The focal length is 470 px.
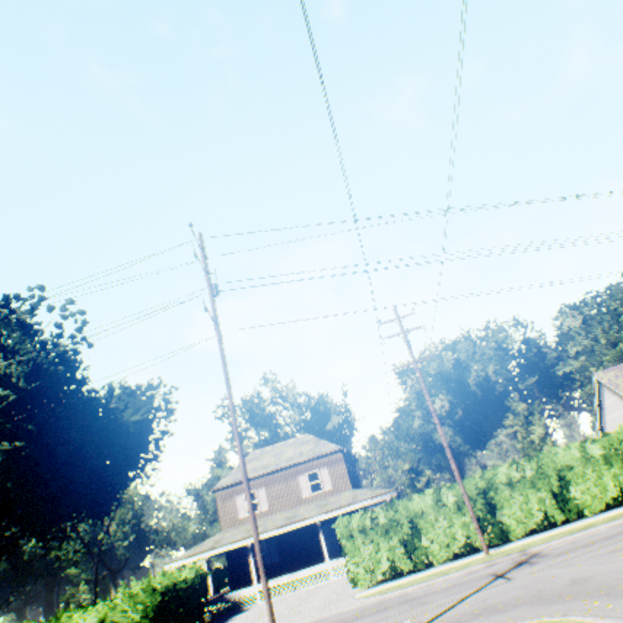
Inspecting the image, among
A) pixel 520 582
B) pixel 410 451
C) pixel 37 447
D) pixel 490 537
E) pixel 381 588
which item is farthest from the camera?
pixel 410 451

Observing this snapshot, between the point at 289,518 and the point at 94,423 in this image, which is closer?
the point at 289,518

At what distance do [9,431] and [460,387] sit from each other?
6173 cm

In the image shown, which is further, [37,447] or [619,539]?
[37,447]

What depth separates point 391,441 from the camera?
75533 millimetres

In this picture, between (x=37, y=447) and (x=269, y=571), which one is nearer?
(x=269, y=571)

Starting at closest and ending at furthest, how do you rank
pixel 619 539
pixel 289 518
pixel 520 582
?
pixel 520 582, pixel 619 539, pixel 289 518

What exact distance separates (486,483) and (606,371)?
21.6 m

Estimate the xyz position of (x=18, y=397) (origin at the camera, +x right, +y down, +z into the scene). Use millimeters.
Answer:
(-26447, 7795, 44317)

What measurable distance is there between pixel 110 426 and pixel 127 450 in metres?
3.19

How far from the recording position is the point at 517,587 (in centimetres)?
1360

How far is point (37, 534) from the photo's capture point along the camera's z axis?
5172cm

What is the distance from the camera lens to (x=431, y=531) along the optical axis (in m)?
22.3

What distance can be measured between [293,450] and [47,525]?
29.1 m

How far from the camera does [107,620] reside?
23.3 metres

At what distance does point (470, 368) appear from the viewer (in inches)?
2855

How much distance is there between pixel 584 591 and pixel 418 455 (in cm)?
6358

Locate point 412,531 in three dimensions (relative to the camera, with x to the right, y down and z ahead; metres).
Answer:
(5.13, 11.04, 23.79)

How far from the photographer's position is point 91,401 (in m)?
52.3

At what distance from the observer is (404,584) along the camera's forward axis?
19.8m

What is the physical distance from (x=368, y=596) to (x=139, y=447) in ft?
127

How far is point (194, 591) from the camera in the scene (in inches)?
1181

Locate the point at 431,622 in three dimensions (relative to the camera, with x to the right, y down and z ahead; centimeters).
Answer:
(332, 849, 1307)
